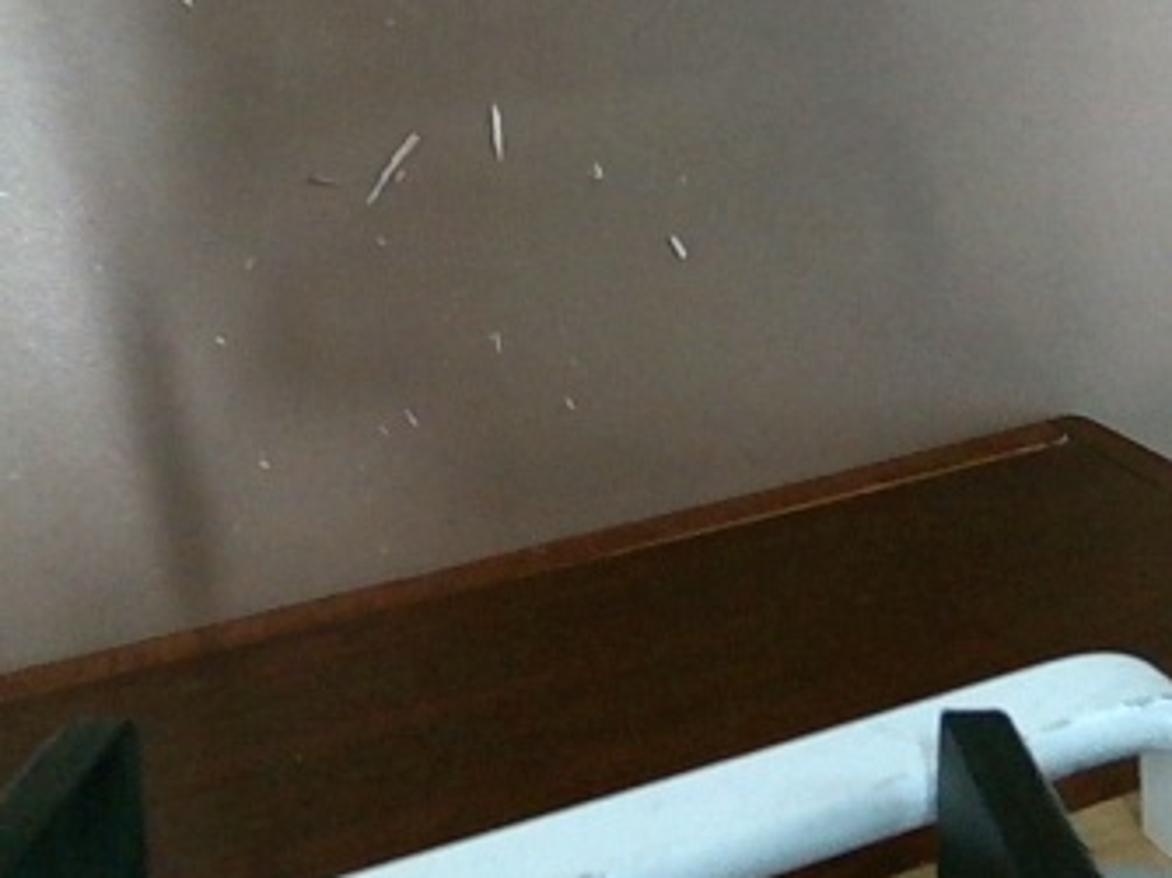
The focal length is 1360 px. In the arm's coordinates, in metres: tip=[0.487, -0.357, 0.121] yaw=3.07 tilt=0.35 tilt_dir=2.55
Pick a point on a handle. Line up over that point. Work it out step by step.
Handle: pixel (648, 855)
Where the gripper would land: (541, 769)
Error right in the picture ≈ 0.008 m
Error up in the picture ≈ -0.002 m
Picture right, in the arm's axes = (cos(yaw), sin(yaw)) = (cos(3.07), sin(3.07)) = (-0.997, 0.072)
Picture up, in the arm's axes = (-sin(yaw), cos(yaw)) = (-0.072, -0.997)
Move = error right × picture right + error up × picture up = 0.008 × (-0.997, 0.072) + (-0.002) × (-0.072, -0.997) = (-0.008, 0.003) m
New position = tip + move = (0.487, -0.357) + (-0.008, 0.003) = (0.479, -0.354) m
Distance to move = √((-0.008)² + 0.003²) = 0.009 m
Already lined up (within 0.02 m)? 0.009 < 0.02, so yes
